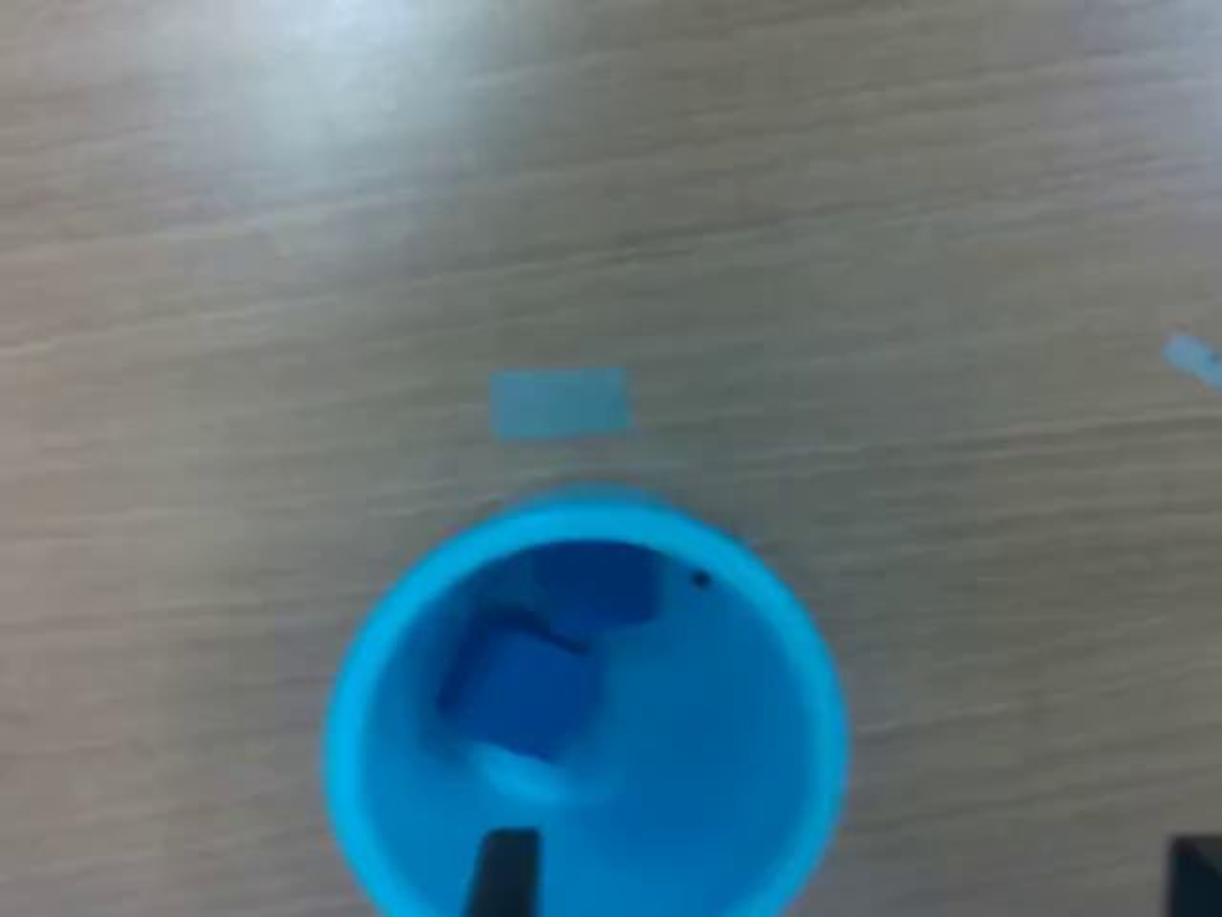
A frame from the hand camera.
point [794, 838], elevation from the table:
7.4 centimeters
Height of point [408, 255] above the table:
0.0 centimeters
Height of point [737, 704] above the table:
2.1 centimeters
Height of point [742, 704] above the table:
2.4 centimeters
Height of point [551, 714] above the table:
2.2 centimeters
